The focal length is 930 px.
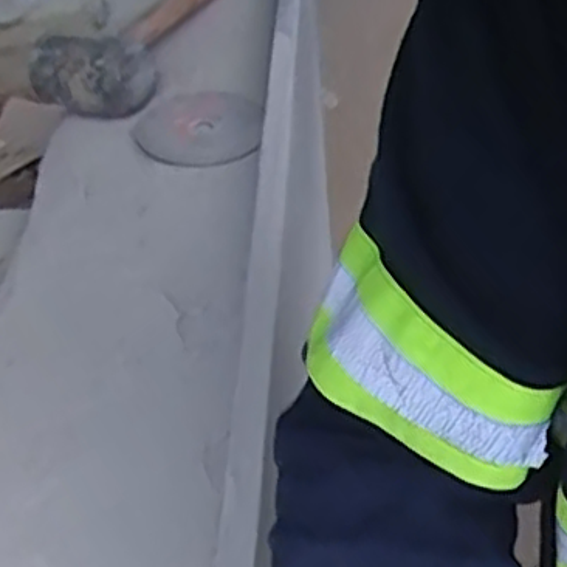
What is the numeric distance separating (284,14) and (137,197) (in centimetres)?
23.6

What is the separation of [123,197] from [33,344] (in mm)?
152

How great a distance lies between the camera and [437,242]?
288 mm

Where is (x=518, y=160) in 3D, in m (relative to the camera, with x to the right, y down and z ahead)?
(0.065, -0.034, 0.258)

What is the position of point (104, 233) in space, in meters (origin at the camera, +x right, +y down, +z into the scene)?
(-0.126, -0.035, 0.661)

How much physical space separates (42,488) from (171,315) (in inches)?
5.54

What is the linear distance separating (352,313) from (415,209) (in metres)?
0.04

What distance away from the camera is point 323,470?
12.22 inches

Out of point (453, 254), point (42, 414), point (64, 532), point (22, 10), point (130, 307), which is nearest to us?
point (453, 254)

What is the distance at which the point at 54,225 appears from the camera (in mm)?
679

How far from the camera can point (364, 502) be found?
30.0 centimetres

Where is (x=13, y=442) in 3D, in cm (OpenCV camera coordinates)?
(-15.1, 8.9, 51.7)

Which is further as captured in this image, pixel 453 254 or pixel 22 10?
pixel 22 10

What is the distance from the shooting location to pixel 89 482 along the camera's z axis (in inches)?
19.51

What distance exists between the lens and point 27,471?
1.651ft

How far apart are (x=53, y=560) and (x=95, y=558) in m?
0.02

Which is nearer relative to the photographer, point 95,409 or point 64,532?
point 64,532

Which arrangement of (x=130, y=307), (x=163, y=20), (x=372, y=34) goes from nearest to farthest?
(x=130, y=307), (x=163, y=20), (x=372, y=34)

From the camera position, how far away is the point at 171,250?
2.117 ft

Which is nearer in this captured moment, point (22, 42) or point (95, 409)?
point (95, 409)

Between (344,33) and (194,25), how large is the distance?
1.444 ft

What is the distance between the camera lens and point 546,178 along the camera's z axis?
0.820 feet

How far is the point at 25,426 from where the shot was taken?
0.53 meters
